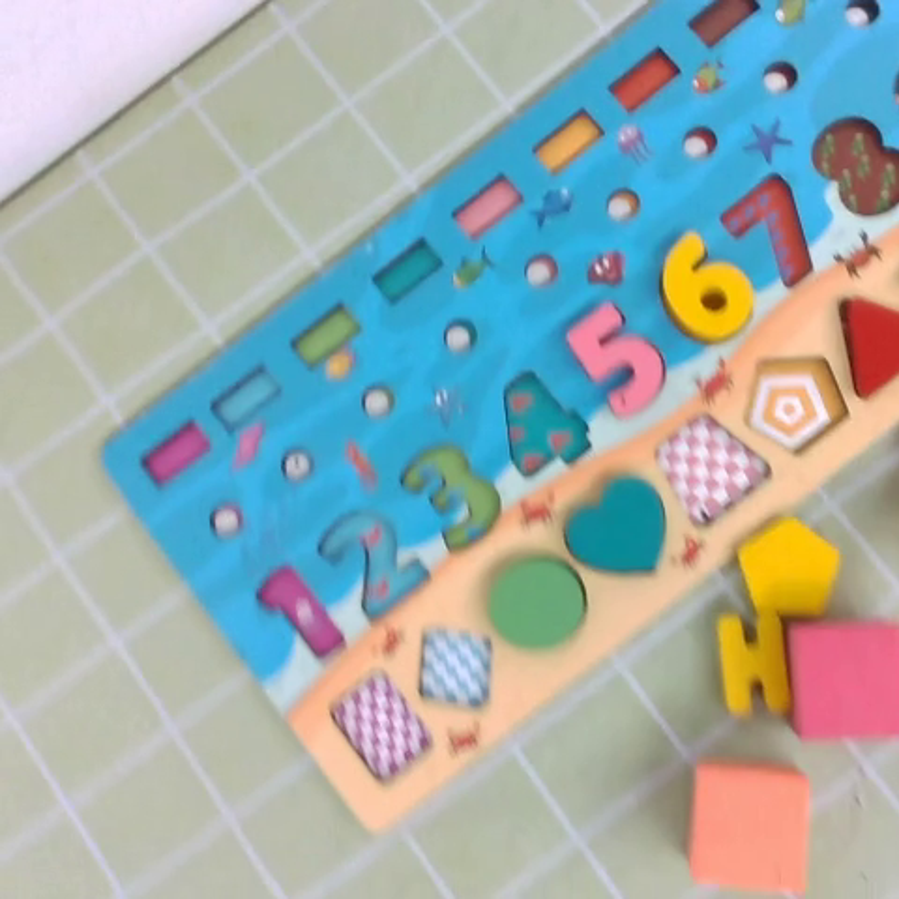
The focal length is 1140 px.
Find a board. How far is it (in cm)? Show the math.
Location: (414, 375)
Endpoints: (537, 101), (831, 475)
Apparent size = √((831 - 537)² + (475 - 101)²) = 476 px
Physical size ≈ 18.9 cm
Depth = focal length × physical size / apparent size = 1140 × 18.9 / 476 = 45.3 cm
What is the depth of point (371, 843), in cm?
41.4
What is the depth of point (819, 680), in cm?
38.0
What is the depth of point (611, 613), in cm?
41.9
